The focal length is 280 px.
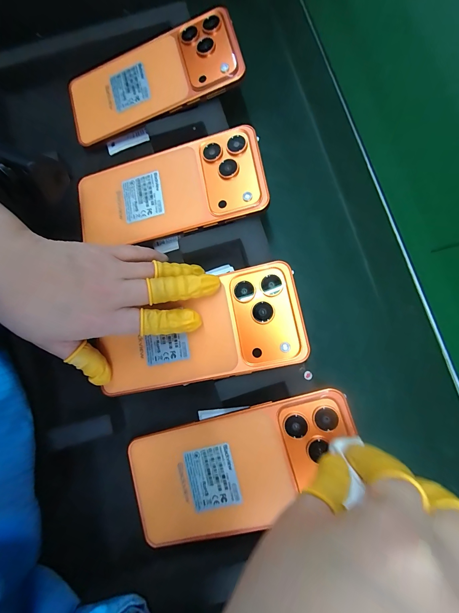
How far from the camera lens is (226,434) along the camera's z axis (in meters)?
0.201

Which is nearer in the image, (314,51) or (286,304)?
(286,304)

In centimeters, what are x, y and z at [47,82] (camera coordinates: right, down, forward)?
(-17.8, -21.9, 27.2)

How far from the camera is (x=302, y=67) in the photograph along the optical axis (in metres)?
0.288

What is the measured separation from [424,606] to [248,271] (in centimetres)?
17.7

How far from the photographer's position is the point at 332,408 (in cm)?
18.6

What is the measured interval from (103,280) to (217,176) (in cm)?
12.2

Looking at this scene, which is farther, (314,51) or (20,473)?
(314,51)

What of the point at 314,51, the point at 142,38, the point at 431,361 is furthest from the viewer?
the point at 314,51

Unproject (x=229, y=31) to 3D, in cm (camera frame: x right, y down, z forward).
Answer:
(0.0, -23.6, 24.0)

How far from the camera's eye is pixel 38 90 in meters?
0.272

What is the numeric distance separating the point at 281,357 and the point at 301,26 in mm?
348

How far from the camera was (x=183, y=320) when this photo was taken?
0.656 ft

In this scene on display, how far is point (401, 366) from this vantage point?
231mm

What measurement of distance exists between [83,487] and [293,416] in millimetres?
167

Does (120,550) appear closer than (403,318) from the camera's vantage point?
Yes

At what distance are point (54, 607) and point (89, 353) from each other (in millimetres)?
147

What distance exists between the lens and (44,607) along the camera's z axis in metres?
0.160

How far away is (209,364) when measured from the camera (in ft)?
0.677

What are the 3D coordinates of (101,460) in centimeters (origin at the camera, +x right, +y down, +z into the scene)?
(-9.9, 11.8, 21.5)

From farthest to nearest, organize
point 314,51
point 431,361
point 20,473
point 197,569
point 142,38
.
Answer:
point 314,51, point 142,38, point 431,361, point 197,569, point 20,473

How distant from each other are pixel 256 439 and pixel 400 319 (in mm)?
162

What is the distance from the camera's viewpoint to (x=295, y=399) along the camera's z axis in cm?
19.3
